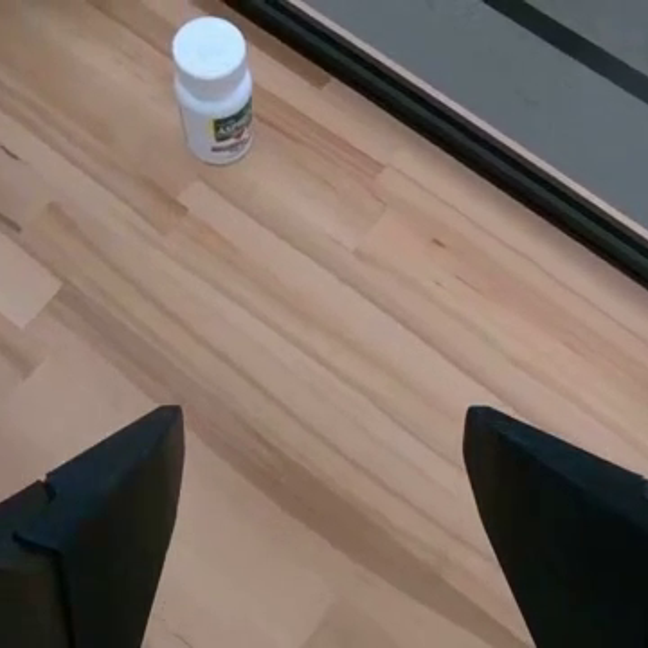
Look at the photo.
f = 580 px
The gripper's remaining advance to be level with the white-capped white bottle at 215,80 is 27.9 centimetres.
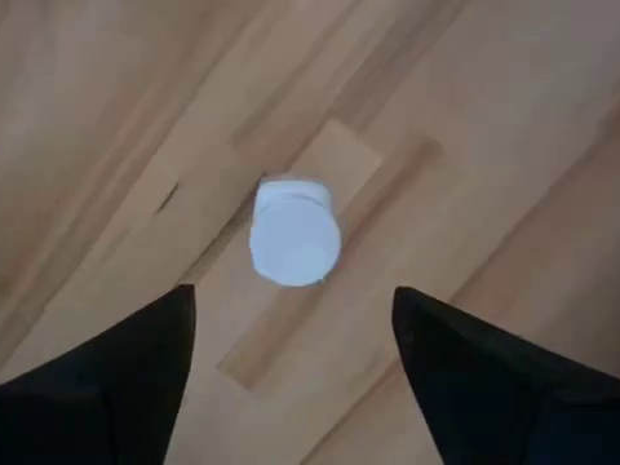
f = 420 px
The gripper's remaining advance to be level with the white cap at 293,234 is 7.5 centimetres.
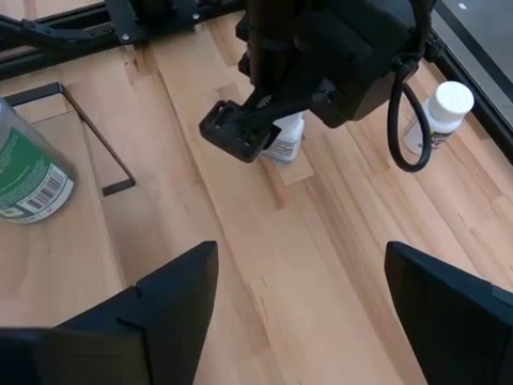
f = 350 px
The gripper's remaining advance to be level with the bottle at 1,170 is 9.5 centimetres.
